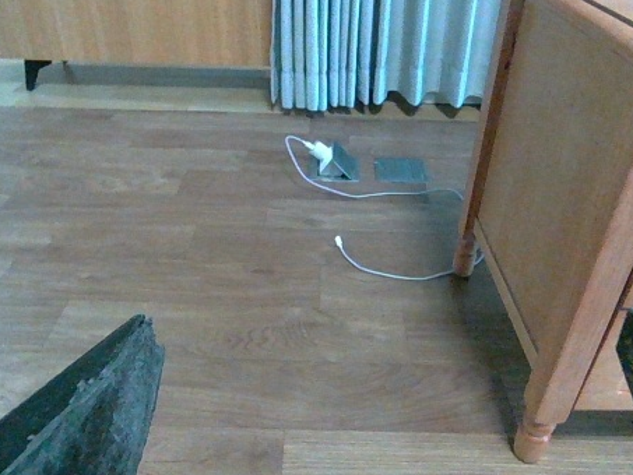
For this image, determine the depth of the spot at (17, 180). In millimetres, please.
1222 millimetres

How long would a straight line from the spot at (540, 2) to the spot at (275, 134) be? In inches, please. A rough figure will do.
37 inches

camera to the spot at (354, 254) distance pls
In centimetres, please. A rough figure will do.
104 centimetres

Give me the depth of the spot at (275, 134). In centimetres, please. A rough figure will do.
146 centimetres

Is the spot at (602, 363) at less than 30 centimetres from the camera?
no

